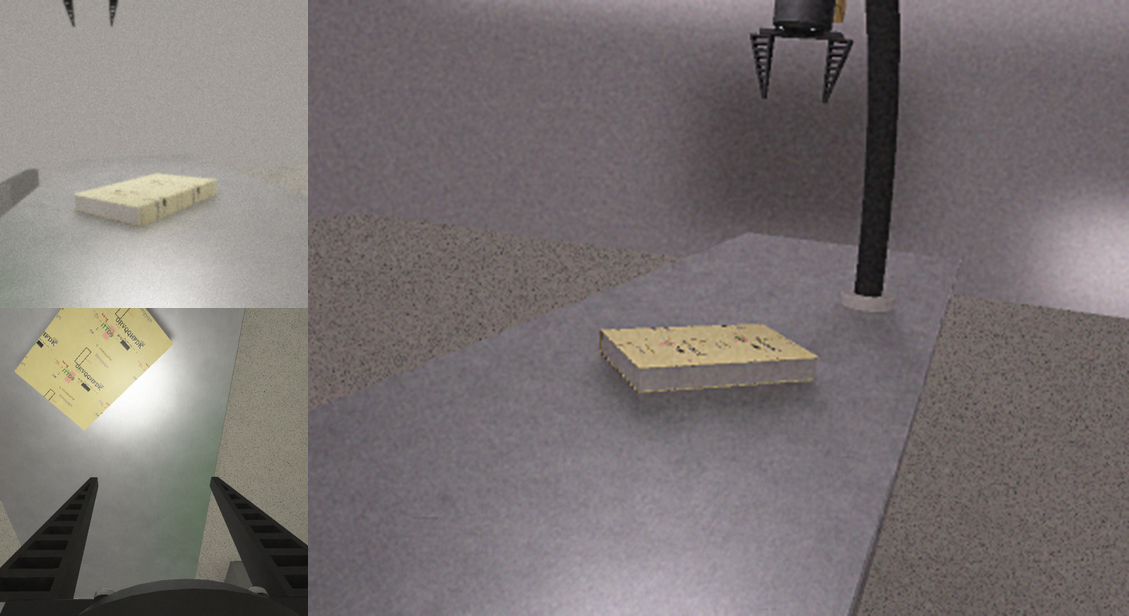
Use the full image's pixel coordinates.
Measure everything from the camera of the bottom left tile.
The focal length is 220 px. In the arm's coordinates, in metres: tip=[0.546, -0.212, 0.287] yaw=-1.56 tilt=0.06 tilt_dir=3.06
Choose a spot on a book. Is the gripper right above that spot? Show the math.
Book: at (94, 349)
Going straight down, the gripper lands at: (142, 371)
Gap right in the image ~ -0.081 m
Gap up in the image ~ 0.039 m
Image right, in the arm's axes = (cos(yaw), sin(yaw)) = (cos(-1.56), sin(-1.56)) = (0.011, -1.000)
Image up, in the arm's axes = (-sin(yaw), cos(yaw)) = (1.000, 0.011)
Move = gap right * image right + gap up * image up = -0.081 * (0.011, -1.000) + 0.039 * (1.000, 0.011) = (0.038, 0.081) m
Goal = tip + move = (0.546, -0.212) + (0.038, 0.081) = (0.584, -0.131) m
Length of the move = sqrt(0.038**2 + 0.081**2) = 0.089 m
Lined up (within 0.02 m)? 0.089 >= 0.02, so no
